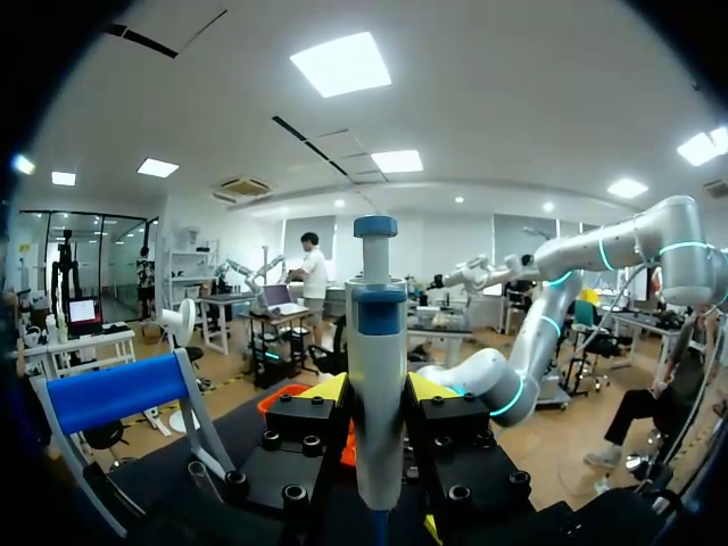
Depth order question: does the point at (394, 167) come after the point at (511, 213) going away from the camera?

No

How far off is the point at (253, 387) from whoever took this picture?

1.98 m

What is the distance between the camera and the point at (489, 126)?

1.82 m

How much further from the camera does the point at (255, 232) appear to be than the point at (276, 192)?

1.22 m

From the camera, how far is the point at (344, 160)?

2.91 m

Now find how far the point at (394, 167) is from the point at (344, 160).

0.68 m

